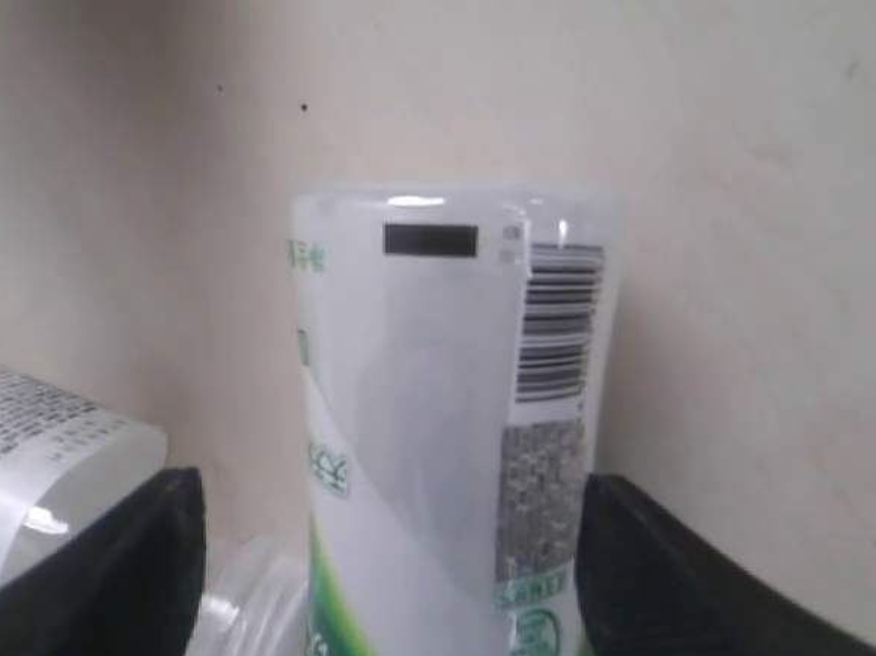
Laterally, the white-and-green bottle at (447, 453) lies away from the gripper tips by 0.7 centimetres right.
In the wrist camera image, the vertical offset of the white-and-green bottle at (447, 453) from the gripper's pointing line is 1.0 centimetres up.
